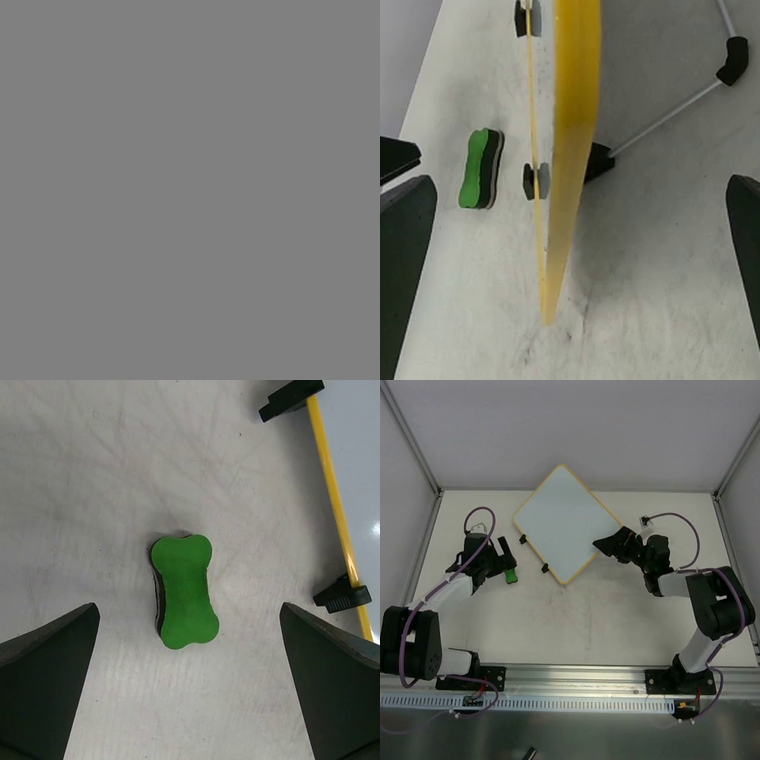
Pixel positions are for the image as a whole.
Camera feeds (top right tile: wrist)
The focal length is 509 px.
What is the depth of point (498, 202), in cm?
43.9
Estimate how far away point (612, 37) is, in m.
0.362
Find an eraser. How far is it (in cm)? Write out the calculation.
Position in the image: (479, 169)
Endpoints: (475, 208), (488, 127)
Size in the image = √((488 − 475)² + (208 − 127)²) = 82 px
Real size ≈ 7.2 cm
Distance = focal length × real size ÷ size in the image = 509 × 7.2 ÷ 82 = 44.7 cm
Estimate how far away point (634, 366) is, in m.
0.269
